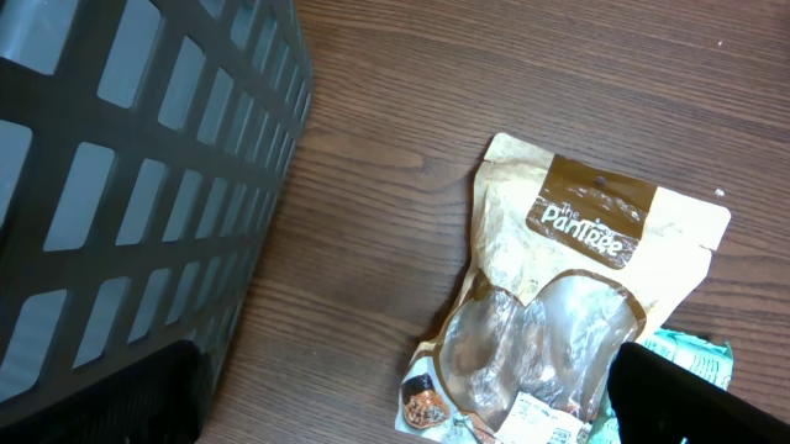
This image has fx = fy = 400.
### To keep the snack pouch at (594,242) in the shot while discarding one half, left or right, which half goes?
left

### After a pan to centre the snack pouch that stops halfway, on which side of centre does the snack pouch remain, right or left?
right

